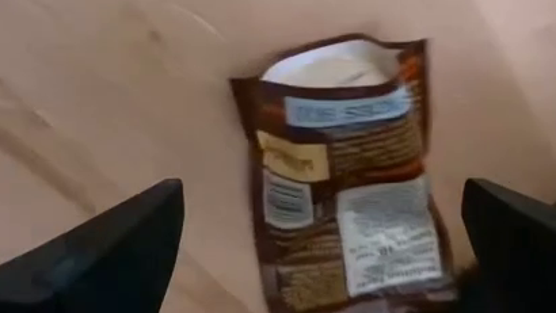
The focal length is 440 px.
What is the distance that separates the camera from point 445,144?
6.51 inches

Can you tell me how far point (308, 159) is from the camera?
0.492ft

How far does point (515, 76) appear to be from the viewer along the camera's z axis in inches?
6.24

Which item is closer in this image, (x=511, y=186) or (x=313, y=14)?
(x=313, y=14)

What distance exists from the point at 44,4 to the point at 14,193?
0.217 feet

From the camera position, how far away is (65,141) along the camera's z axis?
150 mm

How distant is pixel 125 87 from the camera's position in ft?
0.476

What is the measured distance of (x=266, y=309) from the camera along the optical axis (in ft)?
0.606

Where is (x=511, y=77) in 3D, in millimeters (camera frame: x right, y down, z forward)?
(88, -29, 158)

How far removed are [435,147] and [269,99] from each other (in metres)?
0.069

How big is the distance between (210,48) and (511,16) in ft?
0.352

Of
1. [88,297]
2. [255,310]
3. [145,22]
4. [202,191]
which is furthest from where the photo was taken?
[255,310]

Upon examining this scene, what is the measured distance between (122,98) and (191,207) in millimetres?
47

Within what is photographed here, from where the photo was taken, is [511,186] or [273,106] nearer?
[273,106]

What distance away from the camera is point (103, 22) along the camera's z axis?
0.137 m

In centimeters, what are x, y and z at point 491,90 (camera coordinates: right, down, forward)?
(8.0, -2.5, 15.9)

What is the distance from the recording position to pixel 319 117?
0.470 feet

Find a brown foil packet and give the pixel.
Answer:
[347, 184]
